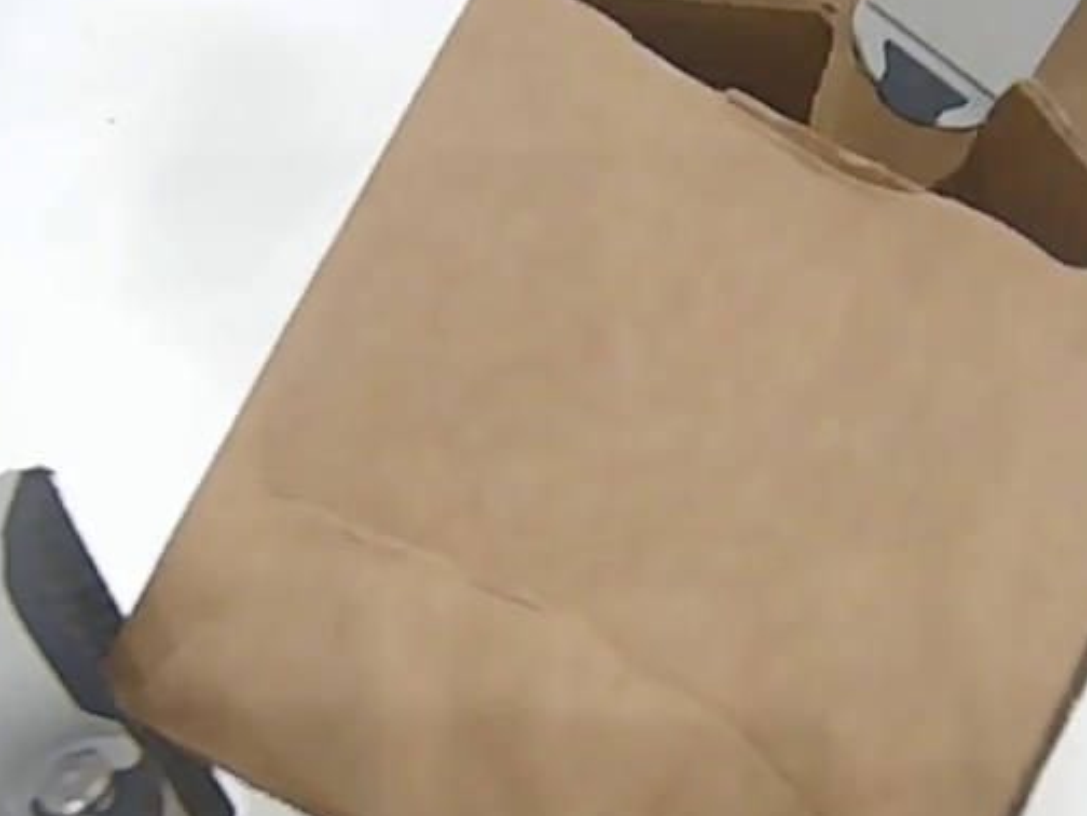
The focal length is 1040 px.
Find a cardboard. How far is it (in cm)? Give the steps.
Position in the image: (654, 551)
Edges: (318, 272), (1085, 669)
Apparent size = sqrt((1085 - 318)**2 + (669 - 272)**2) = 864 px
True size ~ 8.2 cm
Distance from the camera = focal length * true size / apparent size = 1040 * 8.2 / 864 = 9.9 cm
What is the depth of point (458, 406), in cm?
9.7
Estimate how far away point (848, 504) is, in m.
0.098
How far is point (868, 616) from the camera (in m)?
0.096
